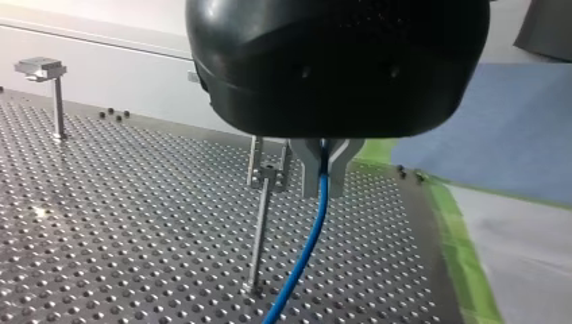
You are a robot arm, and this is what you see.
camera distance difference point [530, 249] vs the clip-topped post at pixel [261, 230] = 202 mm.
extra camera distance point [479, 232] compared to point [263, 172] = 228 mm.
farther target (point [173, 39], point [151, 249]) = Point [173, 39].
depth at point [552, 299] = 458 mm.
